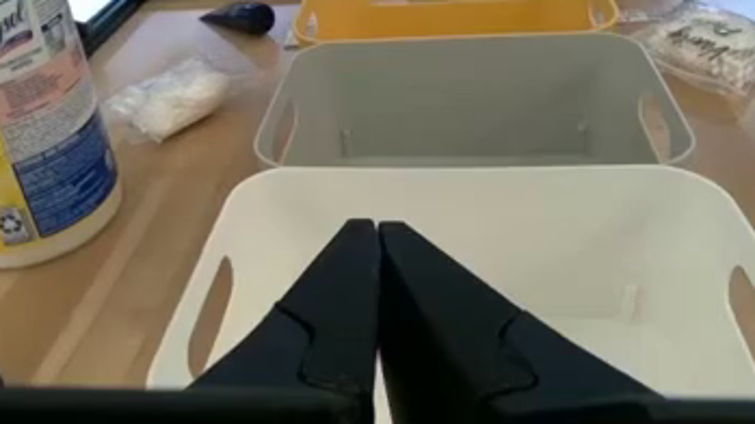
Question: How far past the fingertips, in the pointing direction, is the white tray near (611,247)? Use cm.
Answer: 15.9cm

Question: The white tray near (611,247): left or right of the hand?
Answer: right

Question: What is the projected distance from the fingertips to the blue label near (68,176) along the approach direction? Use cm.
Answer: 26.4cm

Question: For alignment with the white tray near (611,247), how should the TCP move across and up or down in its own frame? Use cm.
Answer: right 11.5cm / down 9.0cm

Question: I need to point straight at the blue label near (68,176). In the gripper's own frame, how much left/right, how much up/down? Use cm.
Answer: left 14.6cm / down 10.4cm

